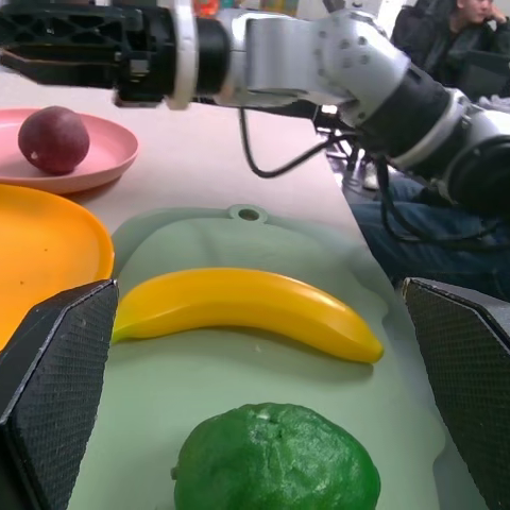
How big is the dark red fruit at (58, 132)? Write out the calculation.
True size ≈ 6.2 cm
Edges: (36, 168), (72, 110)
Size in pixels = √((72 − 36)² + (168 − 110)²) = 68 px
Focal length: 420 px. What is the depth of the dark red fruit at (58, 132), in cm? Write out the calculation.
Distance = focal length × true size ÷ size in pixels = 420 × 6.2 ÷ 68 = 38.3 cm
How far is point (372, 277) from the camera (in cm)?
30.2
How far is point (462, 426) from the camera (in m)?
0.077
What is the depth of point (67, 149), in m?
0.379
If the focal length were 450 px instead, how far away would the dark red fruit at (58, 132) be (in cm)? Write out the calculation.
Distance = focal length × true size ÷ size in pixels = 450 × 6.2 ÷ 68 = 41.0 cm
